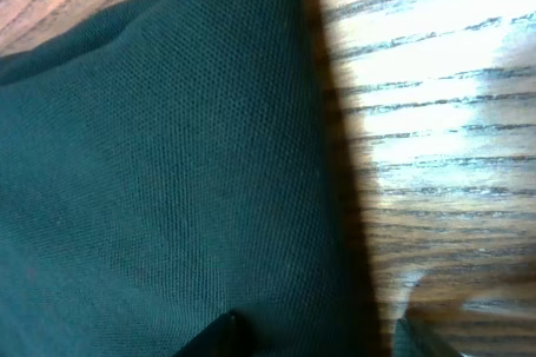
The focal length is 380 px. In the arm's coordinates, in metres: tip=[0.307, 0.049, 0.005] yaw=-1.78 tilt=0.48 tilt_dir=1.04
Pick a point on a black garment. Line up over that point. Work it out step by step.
Black garment: pixel (140, 212)
Where the gripper would land: (316, 335)
Error right in the picture ≈ -0.049 m
Error up in the picture ≈ 0.026 m
Picture right, in the arm's axes = (cos(yaw), sin(yaw)) = (cos(-1.78), sin(-1.78)) = (-0.208, -0.978)
Picture up, in the arm's axes = (-sin(yaw), cos(yaw)) = (0.978, -0.208)
Move = error right * picture right + error up * picture up = -0.049 * (-0.208, -0.978) + 0.026 * (0.978, -0.208) = (0.036, 0.043) m
Goal = tip + move = (0.307, 0.049) + (0.036, 0.043) = (0.343, 0.092) m
Length of the move = sqrt(0.036^2 + 0.043^2) = 0.056 m
Lined up before the move (within 0.02 m)? 0.056 >= 0.02, so no
